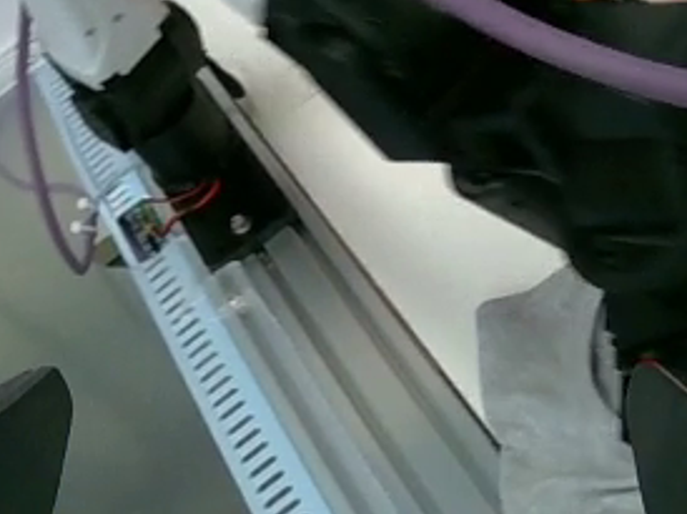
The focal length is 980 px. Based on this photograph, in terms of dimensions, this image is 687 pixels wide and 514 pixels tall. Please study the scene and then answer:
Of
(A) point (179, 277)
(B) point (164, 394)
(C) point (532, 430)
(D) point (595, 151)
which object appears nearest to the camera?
(D) point (595, 151)

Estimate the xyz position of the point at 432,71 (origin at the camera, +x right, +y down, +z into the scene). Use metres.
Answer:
(0.027, -0.056, 0.295)

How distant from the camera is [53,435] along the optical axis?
0.470 feet

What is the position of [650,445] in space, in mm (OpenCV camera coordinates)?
(44, 27, 140)

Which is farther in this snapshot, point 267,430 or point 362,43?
point 267,430

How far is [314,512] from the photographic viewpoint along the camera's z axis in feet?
1.714

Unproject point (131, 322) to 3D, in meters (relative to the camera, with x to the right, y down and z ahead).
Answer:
(-0.143, 0.044, 0.661)

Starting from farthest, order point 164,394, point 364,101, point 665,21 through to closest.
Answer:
point 164,394 > point 364,101 > point 665,21

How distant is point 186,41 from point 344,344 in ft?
0.691

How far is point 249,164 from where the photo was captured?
0.678 m

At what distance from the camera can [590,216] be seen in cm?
30.7

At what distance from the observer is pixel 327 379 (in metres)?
0.567

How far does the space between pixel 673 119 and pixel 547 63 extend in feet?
0.146

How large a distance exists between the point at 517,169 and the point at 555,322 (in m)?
0.215

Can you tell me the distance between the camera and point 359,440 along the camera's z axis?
21.06 inches

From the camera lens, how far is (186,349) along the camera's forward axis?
0.625 meters

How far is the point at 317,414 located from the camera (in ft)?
1.824

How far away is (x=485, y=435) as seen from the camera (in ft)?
1.667

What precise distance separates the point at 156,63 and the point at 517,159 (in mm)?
338

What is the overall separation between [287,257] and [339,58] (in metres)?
0.340

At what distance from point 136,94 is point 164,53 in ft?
0.096

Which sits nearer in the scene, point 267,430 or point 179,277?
point 267,430

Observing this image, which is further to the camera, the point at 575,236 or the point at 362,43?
the point at 575,236
